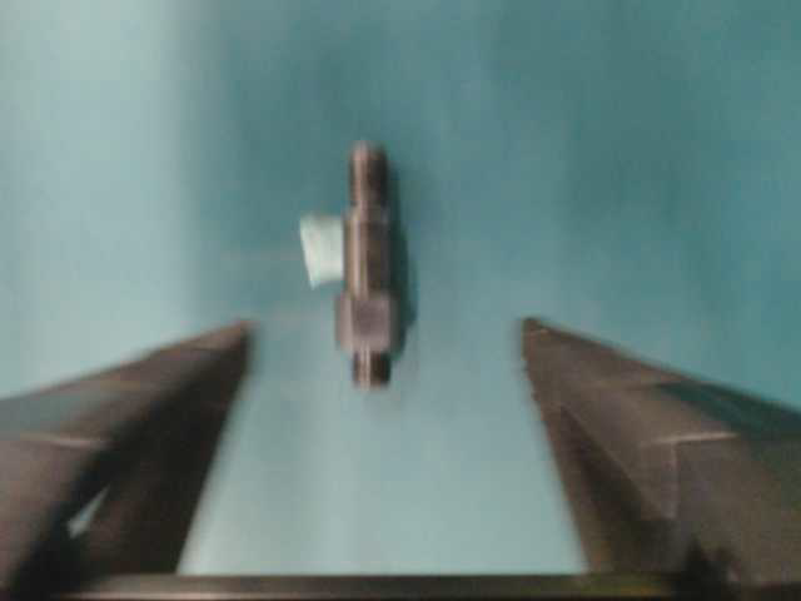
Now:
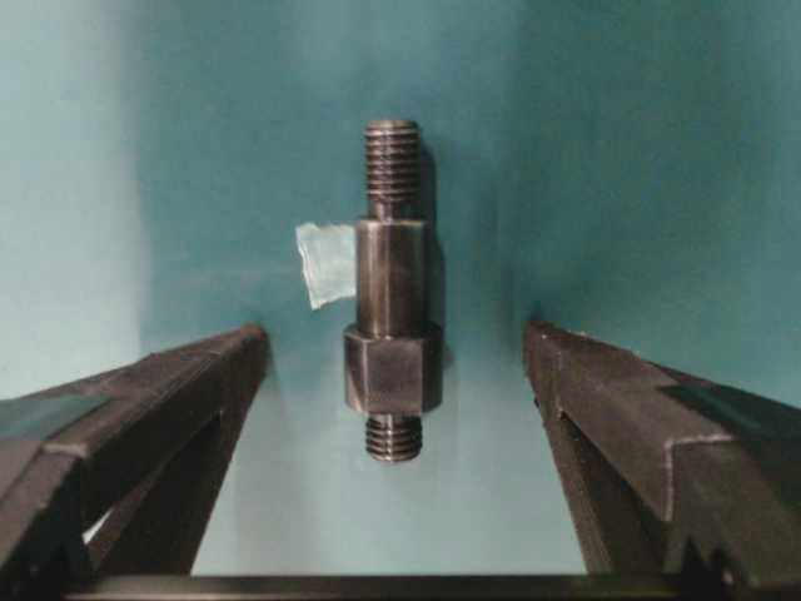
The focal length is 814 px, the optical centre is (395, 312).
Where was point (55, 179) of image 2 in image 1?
[127, 185]
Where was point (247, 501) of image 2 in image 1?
[260, 430]
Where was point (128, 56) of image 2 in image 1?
[181, 99]
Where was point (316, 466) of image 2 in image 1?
[312, 401]
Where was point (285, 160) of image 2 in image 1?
[291, 171]
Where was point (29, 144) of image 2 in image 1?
[110, 160]
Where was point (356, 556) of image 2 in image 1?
[343, 473]
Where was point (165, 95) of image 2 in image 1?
[207, 126]
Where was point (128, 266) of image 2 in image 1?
[176, 248]
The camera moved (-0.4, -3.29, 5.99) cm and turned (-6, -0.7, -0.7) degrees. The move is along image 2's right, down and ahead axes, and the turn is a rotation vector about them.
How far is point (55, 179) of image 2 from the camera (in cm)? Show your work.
Match in image 1: (127, 185)
Lens distortion: small
Without the rotation = (127, 185) rotated by (6, 0.7, 0.7) degrees = (134, 93)
Shift in y = 93 − 179 = -86 px
Pixels from centre = 93 − 312 = -219 px
Depth = (focal length × move down − pixels from centre × move ahead) ÷ shift = (814 × (-3.29) − (-219) × 5.99) ÷ (-86) = (-2678.06 − (-1311.81)) ÷ (-86) = -1366.25 ÷ (-86) = 15.9 cm
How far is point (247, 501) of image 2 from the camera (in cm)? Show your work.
Match in image 1: (260, 430)
Lens distortion: small
Without the rotation = (260, 430) rotated by (6, 0.7, 0.7) degrees = (271, 342)
Shift in y = 342 − 501 = -159 px
Pixels from centre = 342 − 312 = 30 px
Depth = (focal length × move down − pixels from centre × move ahead) ÷ shift = (814 × (-3.29) − 30 × 5.99) ÷ (-159) = (-2678.06 − 179.7) ÷ (-159) = -2857.76 ÷ (-159) = 18.0 cm
